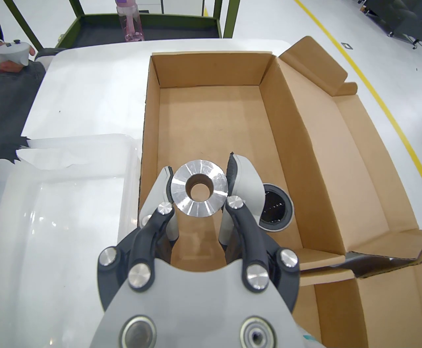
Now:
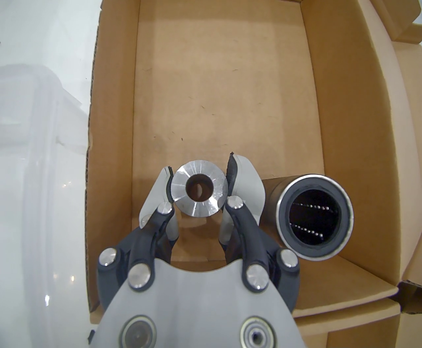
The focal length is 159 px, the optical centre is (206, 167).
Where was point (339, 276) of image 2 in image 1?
[303, 255]
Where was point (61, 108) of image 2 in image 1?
[108, 157]
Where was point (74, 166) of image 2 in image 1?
[115, 195]
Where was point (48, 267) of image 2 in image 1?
[85, 273]
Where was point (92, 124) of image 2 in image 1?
[142, 163]
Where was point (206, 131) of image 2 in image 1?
hidden
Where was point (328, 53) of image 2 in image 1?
[276, 115]
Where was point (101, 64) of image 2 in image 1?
[145, 132]
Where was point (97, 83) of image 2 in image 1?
[144, 142]
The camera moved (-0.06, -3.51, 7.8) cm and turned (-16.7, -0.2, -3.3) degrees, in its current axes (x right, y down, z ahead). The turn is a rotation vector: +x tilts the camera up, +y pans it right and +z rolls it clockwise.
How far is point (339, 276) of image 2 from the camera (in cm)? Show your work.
Same point in image 1: (303, 255)
Lens distortion: too large to triangulate
Depth by eye ≈ 11.7 cm
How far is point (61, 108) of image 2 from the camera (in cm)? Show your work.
Same point in image 1: (108, 157)
Lens distortion: too large to triangulate
Depth by eye ≈ 16.3 cm
